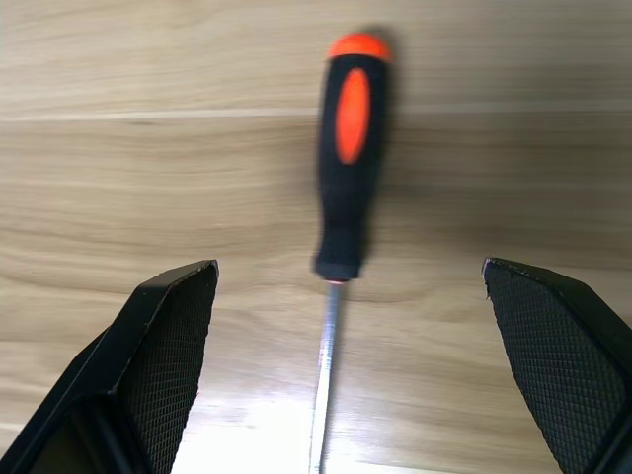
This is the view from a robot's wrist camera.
Checking the spot at <222, 111> against the spot at <370, 114>, the farther from the camera turns out to be the spot at <222, 111>.
The spot at <379, 265> sits 161 millimetres from the camera.
Of the pair the spot at <45, 38> and the spot at <436, 220>, the one farther out is the spot at <45, 38>.
Relative to the camera, the spot at <577, 354> sits at a depth of 67 millimetres.
